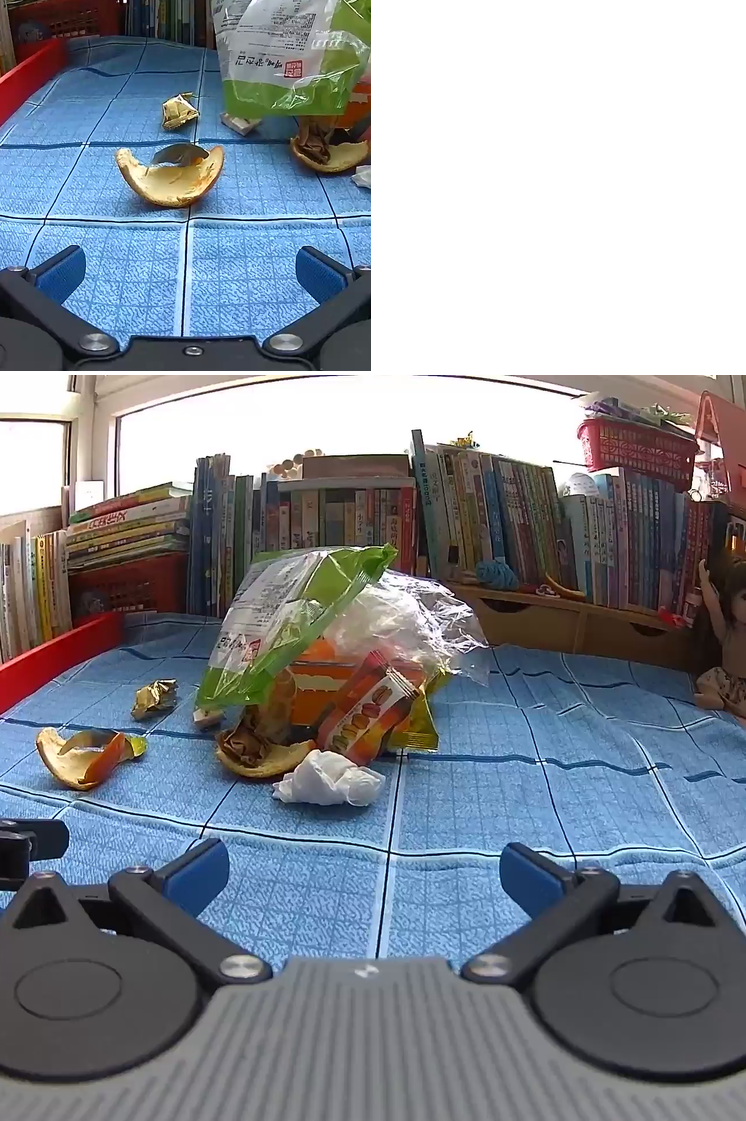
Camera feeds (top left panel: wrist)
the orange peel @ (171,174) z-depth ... 26 cm
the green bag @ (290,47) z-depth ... 30 cm
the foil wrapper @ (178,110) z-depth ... 33 cm
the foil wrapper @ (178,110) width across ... 3 cm
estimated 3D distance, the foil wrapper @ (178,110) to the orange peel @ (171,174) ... 9 cm
